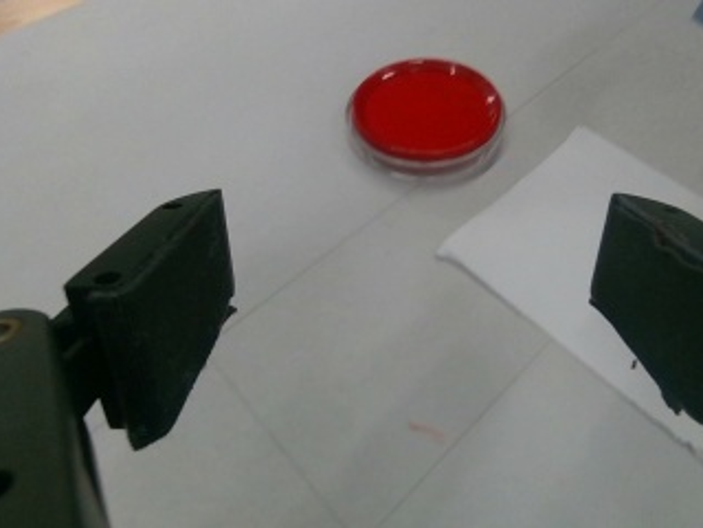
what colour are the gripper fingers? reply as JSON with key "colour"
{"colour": "black"}
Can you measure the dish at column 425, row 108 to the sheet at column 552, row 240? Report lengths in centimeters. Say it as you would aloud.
Nine centimetres
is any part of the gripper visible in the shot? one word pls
Yes
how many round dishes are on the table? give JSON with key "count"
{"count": 1}
